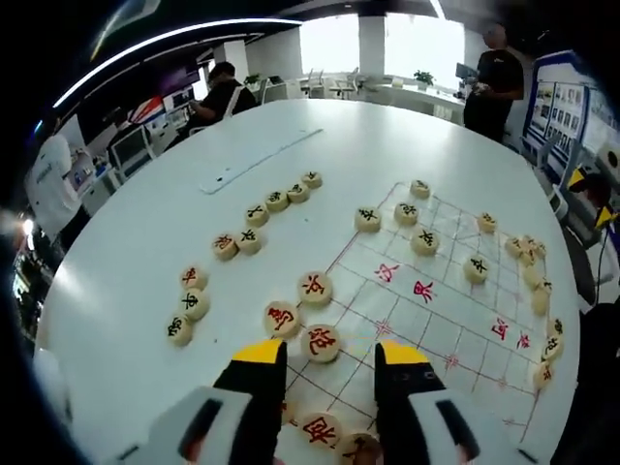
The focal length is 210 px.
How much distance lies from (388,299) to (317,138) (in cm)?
36.8

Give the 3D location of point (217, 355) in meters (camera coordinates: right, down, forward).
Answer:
(-0.086, 0.084, 0.131)

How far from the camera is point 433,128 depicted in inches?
18.07

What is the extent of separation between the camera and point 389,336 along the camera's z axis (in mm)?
135

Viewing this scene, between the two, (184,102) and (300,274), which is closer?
(300,274)

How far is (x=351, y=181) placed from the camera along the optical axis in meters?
0.265

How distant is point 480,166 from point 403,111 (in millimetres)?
418

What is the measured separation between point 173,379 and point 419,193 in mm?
334

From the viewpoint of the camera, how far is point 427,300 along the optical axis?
0.492 ft

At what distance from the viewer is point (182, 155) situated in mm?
453

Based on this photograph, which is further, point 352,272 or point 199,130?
point 199,130

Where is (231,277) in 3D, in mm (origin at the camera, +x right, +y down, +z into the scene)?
(-89, 26, 178)

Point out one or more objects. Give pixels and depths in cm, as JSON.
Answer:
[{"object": "paper chessboard", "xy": [441, 325], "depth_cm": 13.5}, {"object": "red character", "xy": [321, 342], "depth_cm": 12.3}]

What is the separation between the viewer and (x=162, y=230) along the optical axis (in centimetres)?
23.5

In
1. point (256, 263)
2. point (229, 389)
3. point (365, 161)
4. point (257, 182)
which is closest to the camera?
point (229, 389)

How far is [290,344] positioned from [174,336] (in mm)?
101

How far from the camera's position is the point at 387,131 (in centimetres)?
41.3

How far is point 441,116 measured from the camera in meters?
2.566
